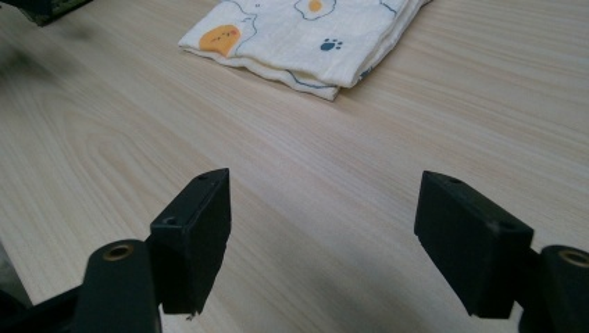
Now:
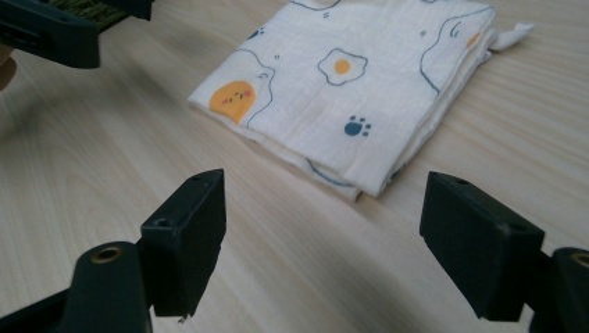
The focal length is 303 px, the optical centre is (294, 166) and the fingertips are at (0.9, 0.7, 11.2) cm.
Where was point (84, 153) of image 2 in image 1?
[78, 95]
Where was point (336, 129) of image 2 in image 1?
[313, 48]
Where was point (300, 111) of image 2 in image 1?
[282, 38]
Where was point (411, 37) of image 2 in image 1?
out of view
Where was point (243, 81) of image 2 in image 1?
[229, 24]
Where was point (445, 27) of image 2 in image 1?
out of view
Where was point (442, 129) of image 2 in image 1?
[400, 46]
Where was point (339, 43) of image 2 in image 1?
out of view
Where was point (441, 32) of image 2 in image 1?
out of view
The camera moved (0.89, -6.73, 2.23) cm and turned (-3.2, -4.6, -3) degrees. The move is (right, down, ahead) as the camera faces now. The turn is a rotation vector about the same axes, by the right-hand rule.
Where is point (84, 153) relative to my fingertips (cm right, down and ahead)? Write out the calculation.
Same point in image 1: (78, 95)
Lens distortion: small
Without the rotation = (78, 95) rotated by (3.2, 4.6, 3) degrees = (114, 71)
Disparity in y = 71 - 153 = -82 px
Pixels from centre = 71 - 166 = -95 px
Depth = (focal length · move down - pixels from centre · move ahead) / disparity = (303 · (-6.73) - (-95) · 2.23) / (-82) = (-2039.19 - (-211.85)) / (-82) = -1827.34 / (-82) = 22.3 cm
Right of the camera ≈ -15.6 cm
Down from the camera ≈ -1.0 cm
From the fingertips = (right, down, depth) - fingertips = (-15.6, -1.0, 22.3) - (0.9, 0.7, 11.2) = (-16.5, -1.7, 11.1) cm
Between the fingers? no
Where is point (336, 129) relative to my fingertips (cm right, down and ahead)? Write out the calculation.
Same point in image 1: (313, 48)
Lens distortion: small
Without the rotation = (313, 48) rotated by (3.2, 4.6, 3) degrees = (345, 29)
Disparity in y = 29 - 129 = -100 px
Pixels from centre = 29 - 166 = -137 px
Depth = (focal length · move down - pixels from centre · move ahead) / disparity = (303 · (-6.73) - (-137) · 2.23) / (-100) = (-2039.19 - (-305.51)) / (-100) = -1733.68 / (-100) = 17.3 cm
Right of the camera = (x - centre x) · depth / focal length = (336 - 294) · 17.3 / 303 = 2.4 cm
Down from the camera = (y - centre y) · depth / focal length = (129 - 166) · 17.3 / 303 = -2.1 cm
From the fingertips = (right, down, depth) - fingertips = (2.4, -2.1, 17.3) - (0.9, 0.7, 11.2) = (1.5, -2.8, 6.1) cm
Between the fingers? no
